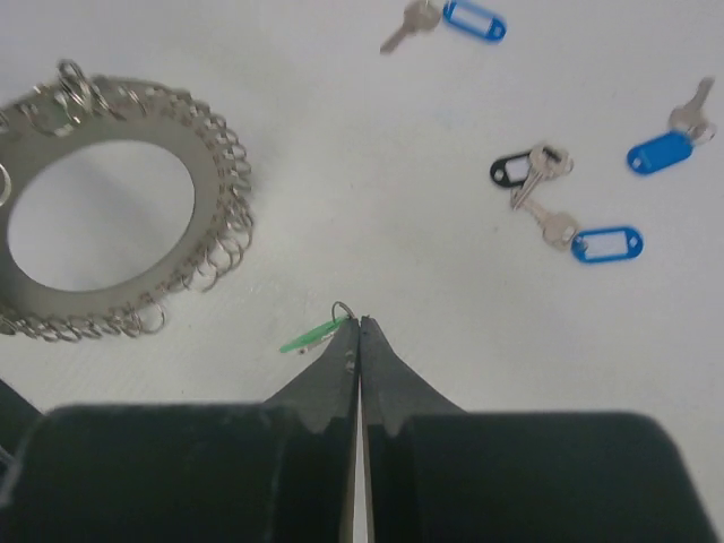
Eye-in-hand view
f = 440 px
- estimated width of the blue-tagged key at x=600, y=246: 2.2 cm
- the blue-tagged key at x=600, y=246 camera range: 28.7 cm
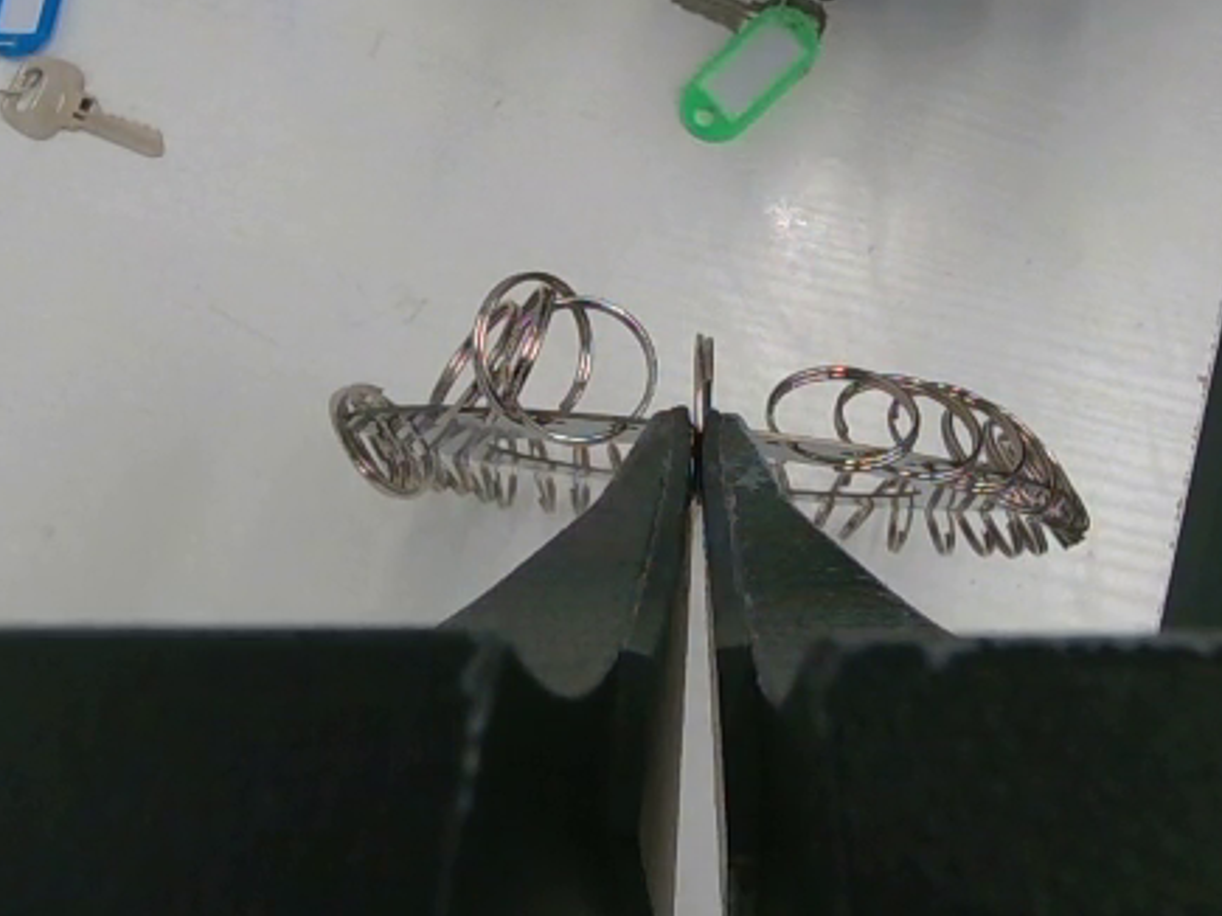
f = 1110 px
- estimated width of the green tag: 2.2 cm
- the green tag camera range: 33.6 cm
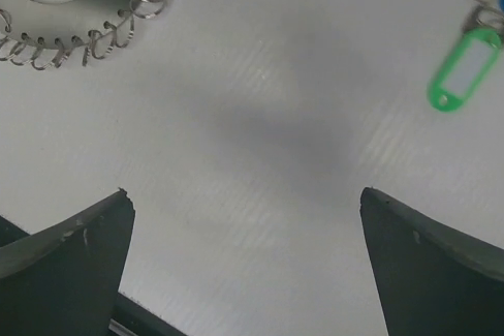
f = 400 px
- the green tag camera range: 21.8 cm
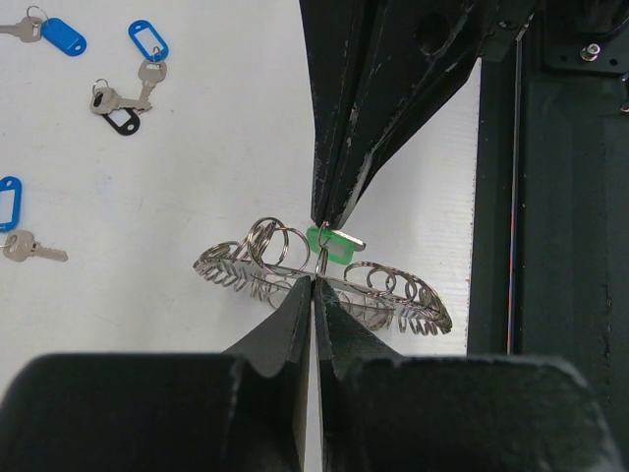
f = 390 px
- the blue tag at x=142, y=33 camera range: 34.2 cm
